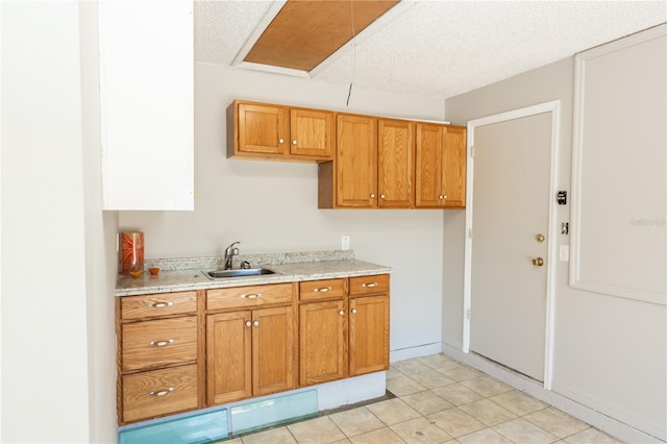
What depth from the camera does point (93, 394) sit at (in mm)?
940

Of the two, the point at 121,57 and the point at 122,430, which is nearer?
the point at 121,57

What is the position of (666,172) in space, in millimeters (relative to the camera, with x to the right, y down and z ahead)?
(1925, -286, 2266)

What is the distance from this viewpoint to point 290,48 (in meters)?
2.70

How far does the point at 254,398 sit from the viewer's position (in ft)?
8.61

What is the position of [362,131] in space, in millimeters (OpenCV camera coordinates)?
(233, -732, 3182)

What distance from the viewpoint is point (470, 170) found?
3602 mm

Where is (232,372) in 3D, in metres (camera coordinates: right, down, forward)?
(-0.65, 0.97, 2.52)

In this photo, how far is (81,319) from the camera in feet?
2.62

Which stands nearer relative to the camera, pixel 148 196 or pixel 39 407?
pixel 39 407

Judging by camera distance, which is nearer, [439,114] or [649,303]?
[649,303]

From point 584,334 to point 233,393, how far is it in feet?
7.89

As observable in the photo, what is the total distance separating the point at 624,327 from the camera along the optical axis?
2.47 m

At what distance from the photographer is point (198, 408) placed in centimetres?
243

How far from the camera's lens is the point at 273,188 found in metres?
3.21

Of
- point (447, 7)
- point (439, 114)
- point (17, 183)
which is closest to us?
point (17, 183)

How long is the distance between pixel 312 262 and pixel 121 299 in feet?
4.91

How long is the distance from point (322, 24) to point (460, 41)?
0.90 m

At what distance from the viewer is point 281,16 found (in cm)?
223

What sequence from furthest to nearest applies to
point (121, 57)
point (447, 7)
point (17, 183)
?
1. point (447, 7)
2. point (121, 57)
3. point (17, 183)

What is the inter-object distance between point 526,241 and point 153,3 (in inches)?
115

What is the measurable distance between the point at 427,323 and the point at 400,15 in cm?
283

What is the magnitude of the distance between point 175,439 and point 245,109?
2191 millimetres
